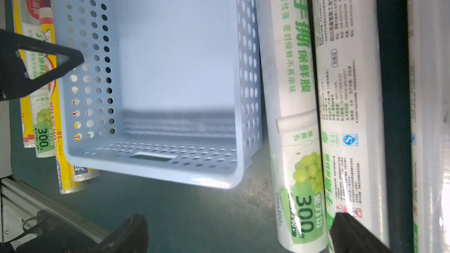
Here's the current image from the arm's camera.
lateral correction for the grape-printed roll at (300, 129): right
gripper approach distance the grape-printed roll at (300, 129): 9.6 cm
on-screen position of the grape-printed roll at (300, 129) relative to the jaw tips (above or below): above
